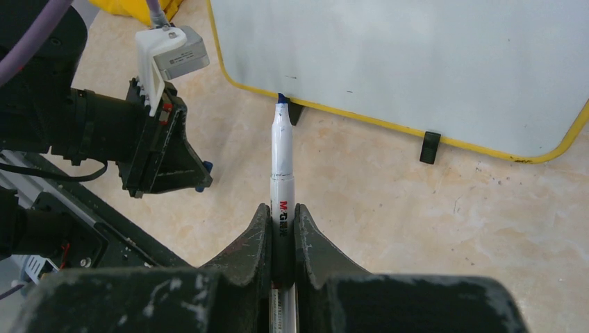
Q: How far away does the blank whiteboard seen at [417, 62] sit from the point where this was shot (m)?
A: 0.241 m
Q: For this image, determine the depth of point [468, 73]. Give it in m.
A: 0.225 m
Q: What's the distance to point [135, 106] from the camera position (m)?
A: 0.259 m
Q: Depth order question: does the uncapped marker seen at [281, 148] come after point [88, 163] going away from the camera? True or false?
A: false
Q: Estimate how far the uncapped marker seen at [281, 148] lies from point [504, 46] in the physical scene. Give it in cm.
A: 18.7 cm
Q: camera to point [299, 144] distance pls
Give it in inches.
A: 13.8 in
